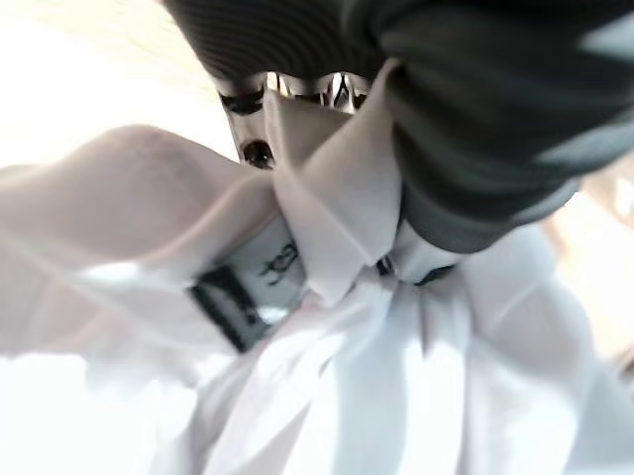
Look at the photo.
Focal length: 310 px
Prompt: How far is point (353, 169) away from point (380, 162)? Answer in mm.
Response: 7mm.

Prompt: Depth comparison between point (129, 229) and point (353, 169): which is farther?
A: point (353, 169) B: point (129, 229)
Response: B

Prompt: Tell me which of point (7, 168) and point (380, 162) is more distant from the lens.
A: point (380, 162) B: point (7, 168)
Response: B

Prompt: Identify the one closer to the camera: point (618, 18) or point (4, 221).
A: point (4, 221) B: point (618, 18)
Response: B

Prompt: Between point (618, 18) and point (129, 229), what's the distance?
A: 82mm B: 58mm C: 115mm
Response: C

